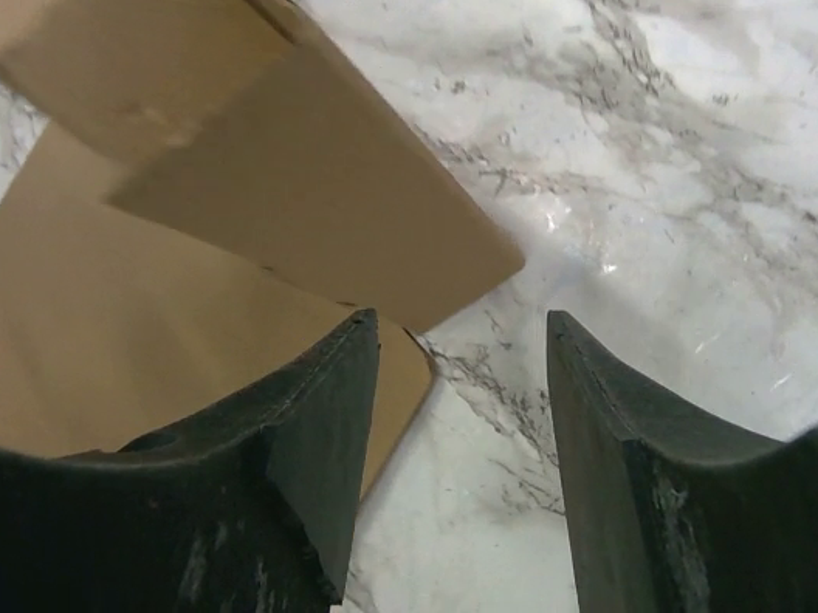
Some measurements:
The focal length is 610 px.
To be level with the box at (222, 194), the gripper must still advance 0.038 m.
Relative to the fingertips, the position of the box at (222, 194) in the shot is higher.
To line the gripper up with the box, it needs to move 0.066 m to the left.
